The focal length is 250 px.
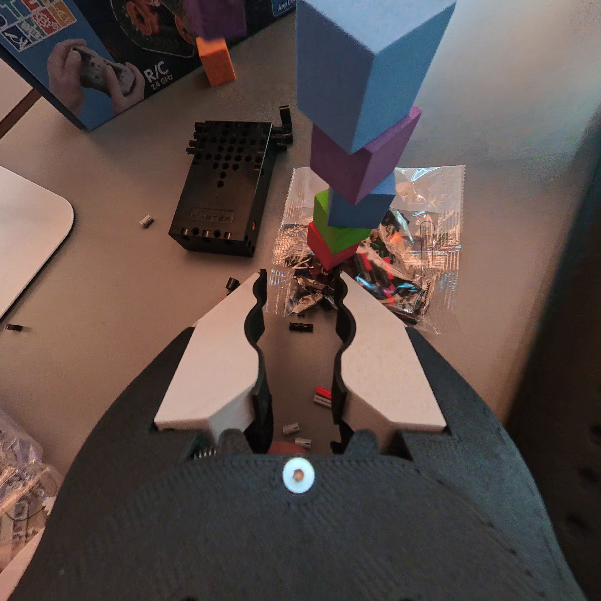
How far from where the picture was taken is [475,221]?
183 millimetres

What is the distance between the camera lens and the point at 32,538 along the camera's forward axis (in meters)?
0.132

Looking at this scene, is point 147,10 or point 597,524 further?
point 147,10

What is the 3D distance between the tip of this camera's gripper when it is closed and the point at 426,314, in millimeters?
89

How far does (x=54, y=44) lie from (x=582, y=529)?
1.441 feet

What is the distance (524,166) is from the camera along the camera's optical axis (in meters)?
0.190

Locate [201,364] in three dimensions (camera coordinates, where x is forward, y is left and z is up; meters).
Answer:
(0.078, 0.030, -0.020)

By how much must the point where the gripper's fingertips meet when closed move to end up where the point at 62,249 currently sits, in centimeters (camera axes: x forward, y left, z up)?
(6.2, 20.2, 2.8)

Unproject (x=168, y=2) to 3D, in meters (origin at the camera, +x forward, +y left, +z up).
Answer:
(0.206, 0.108, 0.243)

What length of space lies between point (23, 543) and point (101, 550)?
0.558ft

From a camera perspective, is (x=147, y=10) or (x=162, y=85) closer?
(x=147, y=10)

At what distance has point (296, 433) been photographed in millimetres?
158

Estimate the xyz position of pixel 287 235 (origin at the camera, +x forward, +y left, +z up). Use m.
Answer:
(0.190, 0.010, 0.049)

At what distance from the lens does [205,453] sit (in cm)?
6.5

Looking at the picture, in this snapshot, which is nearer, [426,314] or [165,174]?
[426,314]

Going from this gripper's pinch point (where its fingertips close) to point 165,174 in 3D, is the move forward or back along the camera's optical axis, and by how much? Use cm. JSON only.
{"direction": "forward", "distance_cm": 7.3}

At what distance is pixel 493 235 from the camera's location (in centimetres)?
17.8

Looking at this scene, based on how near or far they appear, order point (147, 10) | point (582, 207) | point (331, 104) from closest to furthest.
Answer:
point (331, 104) < point (582, 207) < point (147, 10)

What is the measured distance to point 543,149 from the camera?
19.2cm

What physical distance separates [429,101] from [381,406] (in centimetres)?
26.4

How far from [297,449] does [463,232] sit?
0.612 feet

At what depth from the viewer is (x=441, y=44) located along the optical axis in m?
0.231

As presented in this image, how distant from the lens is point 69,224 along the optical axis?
216mm

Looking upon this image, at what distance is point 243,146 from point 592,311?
0.247m

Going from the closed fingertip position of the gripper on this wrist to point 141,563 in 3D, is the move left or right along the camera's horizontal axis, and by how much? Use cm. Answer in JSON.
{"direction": "left", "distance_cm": 2.5}

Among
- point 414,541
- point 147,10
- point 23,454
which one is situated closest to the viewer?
point 414,541

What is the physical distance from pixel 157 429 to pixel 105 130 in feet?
1.024
